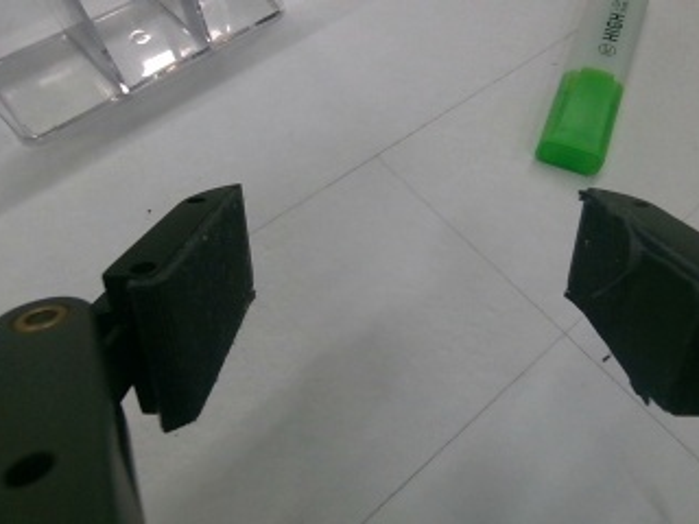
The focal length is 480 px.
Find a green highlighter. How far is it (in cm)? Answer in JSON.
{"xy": [571, 149], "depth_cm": 17.0}
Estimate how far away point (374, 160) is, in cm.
18.0
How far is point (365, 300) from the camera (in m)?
0.151
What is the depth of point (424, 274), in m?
0.156
